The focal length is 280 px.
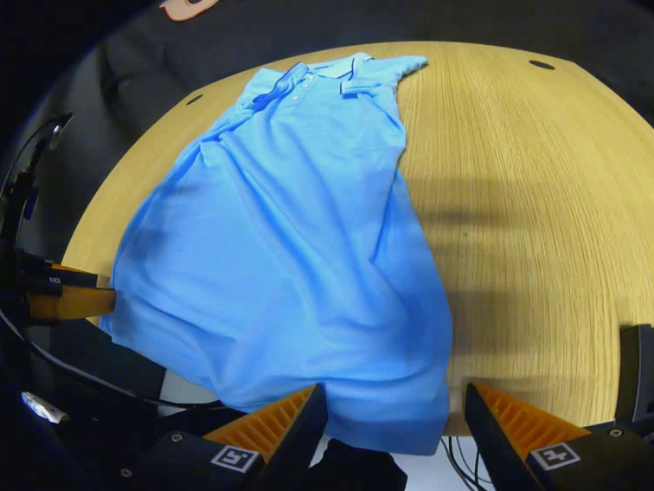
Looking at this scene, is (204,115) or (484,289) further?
(204,115)

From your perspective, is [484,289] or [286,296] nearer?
[484,289]

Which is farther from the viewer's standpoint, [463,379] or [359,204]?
[359,204]

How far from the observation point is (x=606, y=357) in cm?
8.5

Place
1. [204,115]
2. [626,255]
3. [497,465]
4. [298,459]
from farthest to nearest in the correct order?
1. [204,115]
2. [626,255]
3. [298,459]
4. [497,465]

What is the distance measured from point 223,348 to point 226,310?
0.03 m

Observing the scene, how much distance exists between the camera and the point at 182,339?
0.18m

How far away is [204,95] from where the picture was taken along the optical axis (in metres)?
0.60

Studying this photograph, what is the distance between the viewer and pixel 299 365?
0.14 meters

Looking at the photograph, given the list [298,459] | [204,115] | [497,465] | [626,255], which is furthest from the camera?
[204,115]

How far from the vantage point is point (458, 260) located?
154 mm

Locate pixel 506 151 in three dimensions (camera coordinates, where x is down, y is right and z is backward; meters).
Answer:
(-0.097, 0.146, -0.189)

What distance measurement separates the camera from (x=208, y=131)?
13.20 inches

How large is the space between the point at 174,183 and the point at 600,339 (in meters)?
0.44

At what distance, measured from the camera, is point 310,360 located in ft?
0.47

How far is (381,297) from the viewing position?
5.86 inches

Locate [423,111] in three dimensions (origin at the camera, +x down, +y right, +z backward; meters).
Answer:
(-0.166, 0.092, -0.251)

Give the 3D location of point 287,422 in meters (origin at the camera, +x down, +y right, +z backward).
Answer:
(0.087, -0.023, -0.100)

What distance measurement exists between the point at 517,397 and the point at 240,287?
191mm

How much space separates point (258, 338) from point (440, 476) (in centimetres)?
91.7

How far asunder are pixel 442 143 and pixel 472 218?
3.80 inches

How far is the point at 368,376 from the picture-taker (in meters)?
0.13
